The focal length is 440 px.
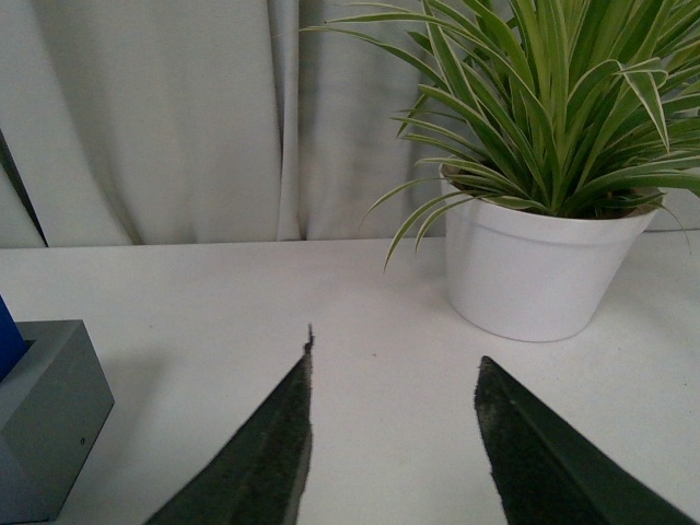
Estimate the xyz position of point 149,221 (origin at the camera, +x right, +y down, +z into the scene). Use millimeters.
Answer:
(-248, -57, 534)

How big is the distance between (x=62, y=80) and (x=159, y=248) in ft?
0.679

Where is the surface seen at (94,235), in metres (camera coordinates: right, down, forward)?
(-0.316, -0.040, 0.534)

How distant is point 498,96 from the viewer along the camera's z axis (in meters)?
0.358

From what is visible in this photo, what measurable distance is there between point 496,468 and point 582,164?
316 mm

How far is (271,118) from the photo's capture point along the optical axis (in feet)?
1.477

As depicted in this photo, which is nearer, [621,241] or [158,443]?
[158,443]

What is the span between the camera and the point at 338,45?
0.424 metres

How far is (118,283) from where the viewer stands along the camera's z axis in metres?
0.477

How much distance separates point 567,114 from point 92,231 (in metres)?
0.523

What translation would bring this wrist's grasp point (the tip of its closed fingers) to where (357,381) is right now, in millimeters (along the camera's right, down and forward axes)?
(-2, 69, 251)

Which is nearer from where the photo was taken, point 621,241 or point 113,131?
point 621,241

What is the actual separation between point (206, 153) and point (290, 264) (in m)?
0.154

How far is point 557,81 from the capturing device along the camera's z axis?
28.3 centimetres

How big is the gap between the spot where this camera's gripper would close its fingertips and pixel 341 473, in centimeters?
21.1

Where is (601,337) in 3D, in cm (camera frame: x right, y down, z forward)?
(23.4, 6.5, 40.3)

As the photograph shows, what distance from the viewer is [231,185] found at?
0.503 m

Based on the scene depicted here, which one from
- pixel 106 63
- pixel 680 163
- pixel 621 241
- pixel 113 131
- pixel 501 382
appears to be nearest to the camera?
pixel 501 382

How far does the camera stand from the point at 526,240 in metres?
0.330

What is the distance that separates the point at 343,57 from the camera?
432 millimetres

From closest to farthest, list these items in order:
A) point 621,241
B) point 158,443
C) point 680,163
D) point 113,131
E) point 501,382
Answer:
1. point 501,382
2. point 680,163
3. point 158,443
4. point 621,241
5. point 113,131

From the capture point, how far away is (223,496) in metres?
0.060

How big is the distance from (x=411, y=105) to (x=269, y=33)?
16.1 cm

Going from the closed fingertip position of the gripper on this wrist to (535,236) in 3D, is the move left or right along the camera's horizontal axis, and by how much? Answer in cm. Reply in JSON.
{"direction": "right", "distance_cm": 13.0}

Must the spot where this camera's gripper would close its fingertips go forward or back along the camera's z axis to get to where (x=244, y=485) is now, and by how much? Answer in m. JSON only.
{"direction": "back", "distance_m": 0.039}

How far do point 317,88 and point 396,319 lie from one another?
0.823ft

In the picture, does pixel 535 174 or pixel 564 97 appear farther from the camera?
pixel 535 174
